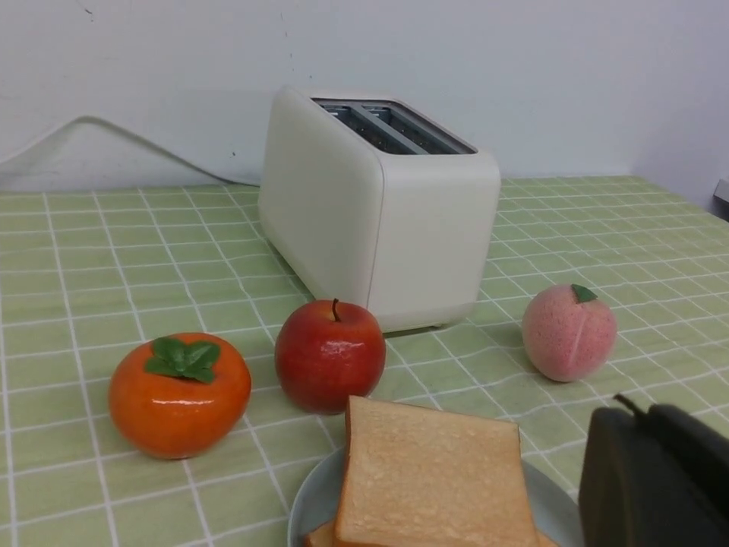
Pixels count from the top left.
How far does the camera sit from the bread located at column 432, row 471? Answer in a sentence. Its depth is about 40.2 cm.
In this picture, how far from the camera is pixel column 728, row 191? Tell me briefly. Depth: 129.2 cm.
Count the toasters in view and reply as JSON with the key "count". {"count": 1}
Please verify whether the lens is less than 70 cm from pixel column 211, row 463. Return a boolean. True
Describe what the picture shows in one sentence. A white toaster stands on a green tabletop with a grid of pale lines, near an apple, a persimmon, a pink peach and a plate of bread, with a dark gripper at the lower right.
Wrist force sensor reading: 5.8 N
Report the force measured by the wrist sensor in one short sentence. The wrist sensor measures a force of 5.8 N.
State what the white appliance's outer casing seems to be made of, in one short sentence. It seems to be made of plastic.
